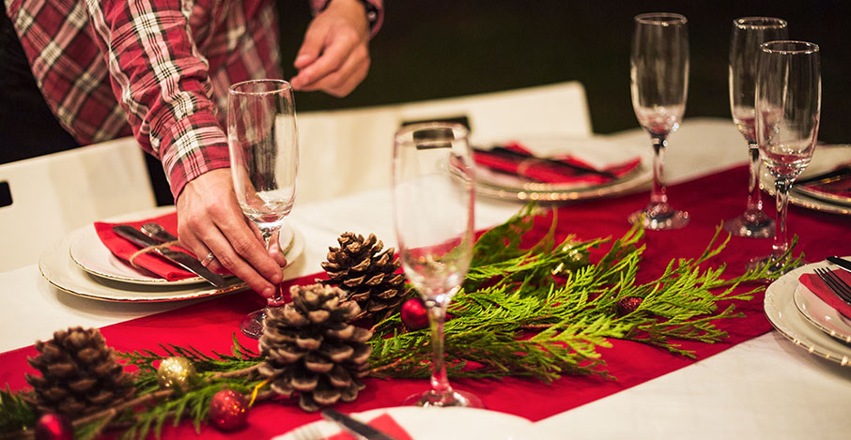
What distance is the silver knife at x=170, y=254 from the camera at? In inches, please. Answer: 46.9 inches
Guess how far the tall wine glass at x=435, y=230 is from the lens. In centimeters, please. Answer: 90.6 centimeters
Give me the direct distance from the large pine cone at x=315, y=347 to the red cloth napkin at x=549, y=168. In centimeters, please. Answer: 61.5 centimeters
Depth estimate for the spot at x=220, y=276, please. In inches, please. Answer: 45.9 inches
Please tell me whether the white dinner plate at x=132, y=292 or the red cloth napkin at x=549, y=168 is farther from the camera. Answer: The red cloth napkin
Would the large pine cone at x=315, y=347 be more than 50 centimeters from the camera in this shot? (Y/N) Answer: Y
